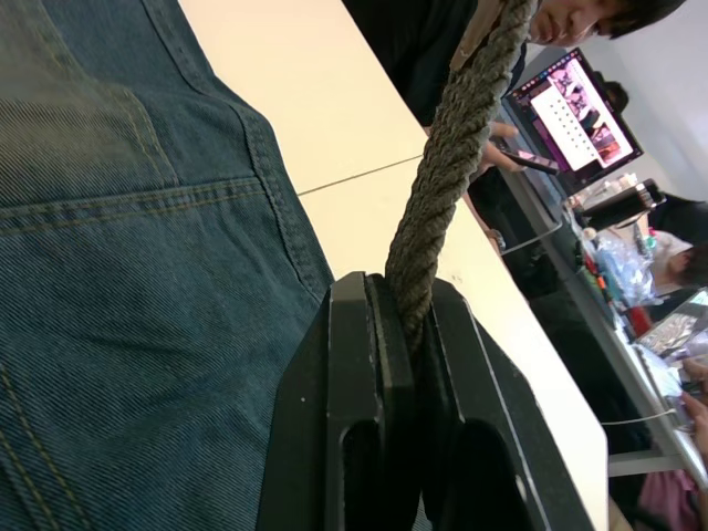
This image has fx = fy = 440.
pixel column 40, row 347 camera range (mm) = 135
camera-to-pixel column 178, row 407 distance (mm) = 159
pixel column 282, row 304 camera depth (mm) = 224
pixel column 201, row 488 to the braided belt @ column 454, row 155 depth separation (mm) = 82
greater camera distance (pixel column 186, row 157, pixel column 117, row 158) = pixel column 186, row 157
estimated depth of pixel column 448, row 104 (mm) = 76
